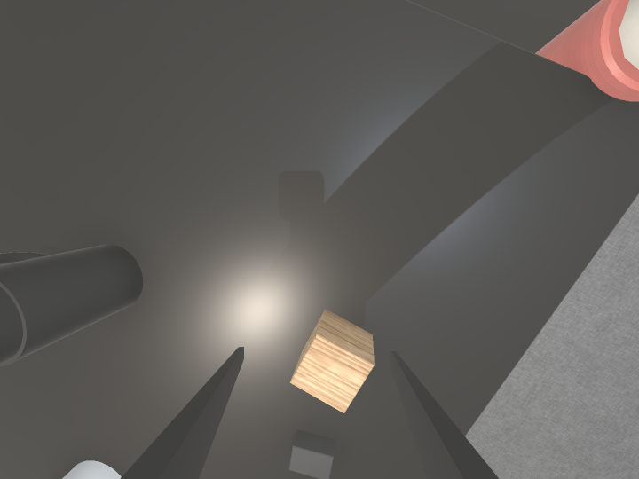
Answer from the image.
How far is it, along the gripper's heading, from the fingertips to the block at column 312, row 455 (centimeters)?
Around 10.3 centimeters forward.
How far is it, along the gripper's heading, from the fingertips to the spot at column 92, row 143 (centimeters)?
Around 16.1 centimeters forward.
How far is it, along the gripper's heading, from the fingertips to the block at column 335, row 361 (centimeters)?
Around 7.0 centimeters forward.
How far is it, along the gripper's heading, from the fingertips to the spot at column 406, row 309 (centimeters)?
Around 11.3 centimeters forward.
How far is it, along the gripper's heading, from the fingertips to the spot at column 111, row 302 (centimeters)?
Around 11.5 centimeters forward.
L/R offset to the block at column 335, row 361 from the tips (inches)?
0.5 inches right or so.
